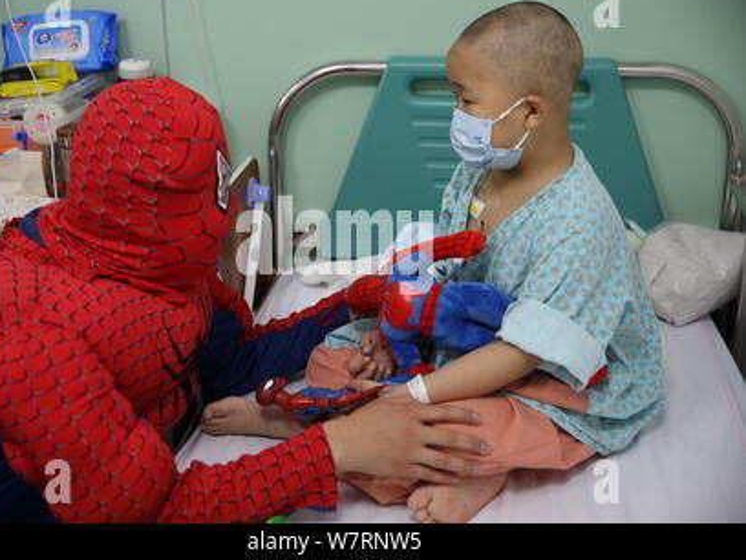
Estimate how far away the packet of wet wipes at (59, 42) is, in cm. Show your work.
Endpoints: (2, 41), (119, 41)
Real size ≈ 30.8 cm
Size in the image = 119 - 2 = 117 px
Focal length ≈ 870 px
Depth = focal length × real size / size in the image = 870 × 30.8 / 117 = 229.0 cm
